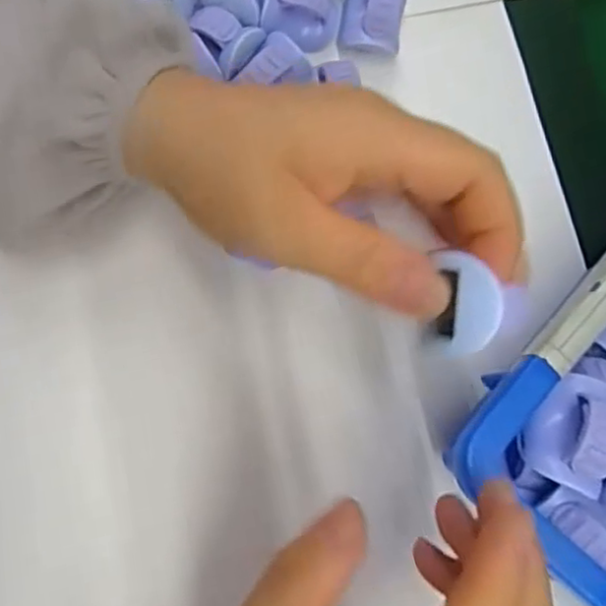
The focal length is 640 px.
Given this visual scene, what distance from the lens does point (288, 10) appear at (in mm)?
292

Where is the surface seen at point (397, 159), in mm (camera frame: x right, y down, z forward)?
(26, -43, 190)

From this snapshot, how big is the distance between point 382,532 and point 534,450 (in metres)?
0.078

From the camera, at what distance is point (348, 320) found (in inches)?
12.00

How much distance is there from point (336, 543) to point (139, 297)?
151 millimetres

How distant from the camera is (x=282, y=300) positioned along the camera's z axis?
303 mm

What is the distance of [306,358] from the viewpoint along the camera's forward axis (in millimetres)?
309

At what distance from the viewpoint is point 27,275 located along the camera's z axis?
28.6 centimetres

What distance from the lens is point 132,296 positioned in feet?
0.975

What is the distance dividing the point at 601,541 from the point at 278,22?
0.251 meters

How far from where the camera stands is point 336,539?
0.201 m

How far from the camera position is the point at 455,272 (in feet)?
0.626

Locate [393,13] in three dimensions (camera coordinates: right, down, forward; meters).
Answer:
(0.040, -0.137, 0.296)

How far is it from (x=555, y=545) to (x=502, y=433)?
0.039 m

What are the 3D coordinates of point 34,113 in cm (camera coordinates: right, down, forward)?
(-9.2, -6.5, 19.9)

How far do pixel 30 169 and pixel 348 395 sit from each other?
0.175m

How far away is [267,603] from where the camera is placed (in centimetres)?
20.1
